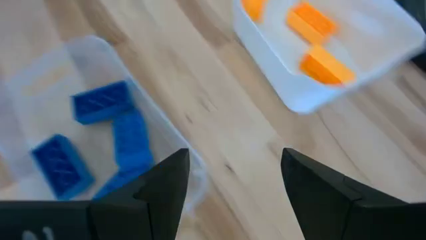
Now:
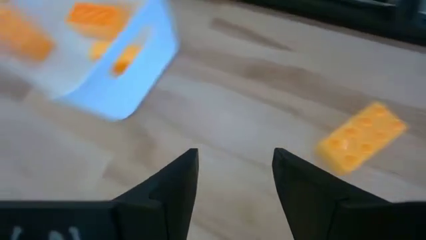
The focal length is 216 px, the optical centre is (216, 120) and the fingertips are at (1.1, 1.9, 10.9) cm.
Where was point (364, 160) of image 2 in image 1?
out of view
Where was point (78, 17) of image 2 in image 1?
[306, 15]
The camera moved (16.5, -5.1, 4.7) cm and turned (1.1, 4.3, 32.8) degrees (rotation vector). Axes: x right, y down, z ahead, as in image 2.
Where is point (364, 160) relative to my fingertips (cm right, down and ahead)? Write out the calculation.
In image 1: out of view, so can't triangulate
Estimated depth: about 16.9 cm
Right of the camera: about 11.8 cm
Down from the camera: about 3.1 cm
From the fingertips = (right, down, depth) - fingertips = (11.8, 3.1, 16.9) - (1.1, 1.9, 10.9) = (10.7, 1.2, 6.0) cm
Between the fingers? no
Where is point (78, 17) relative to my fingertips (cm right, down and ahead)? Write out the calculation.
In image 1: (306, 15)
Lens distortion: small
Without the rotation = (306, 15) rotated by (-1.1, -4.3, -32.8) degrees = (220, -5)
Disparity in x = 220 - 78 = 142 px
Pixels from centre = 220 - 216 = 4 px
Depth = (focal length * move right - pixels from centre * move ahead) / disparity = (216 * 16.5 - 4 * 4.7) / 142 = (3564 - 18.8) / 142 = 3545.2 / 142 = 25.0 cm
Right of the camera: about -16.2 cm
Down from the camera: about -12.1 cm
From the fingertips = (right, down, depth) - fingertips = (-16.2, -12.1, 25.0) - (1.1, 1.9, 10.9) = (-17.3, -14.0, 14.1) cm
Between the fingers? no
